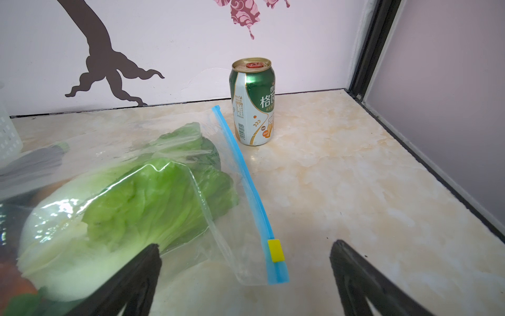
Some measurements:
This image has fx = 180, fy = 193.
The can has a width of 6 centimetres.
Looking at the can and the bag, the one further back is the can.
